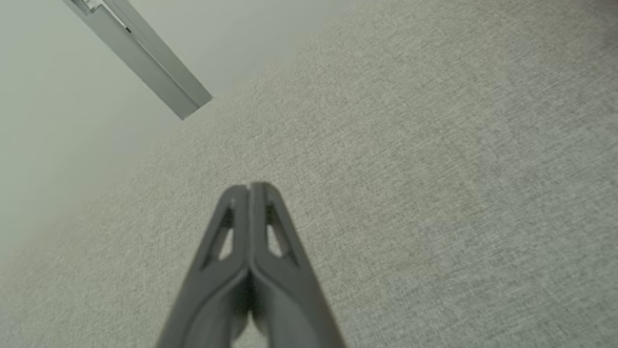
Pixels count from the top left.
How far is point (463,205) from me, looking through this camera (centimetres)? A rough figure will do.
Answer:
Looks like 21 cm.
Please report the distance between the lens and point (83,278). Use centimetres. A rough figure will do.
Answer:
Maybe 34 cm.
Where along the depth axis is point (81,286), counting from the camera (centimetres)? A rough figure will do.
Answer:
Point (81,286) sits about 34 cm away.
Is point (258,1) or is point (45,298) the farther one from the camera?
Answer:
The more distant is point (258,1).
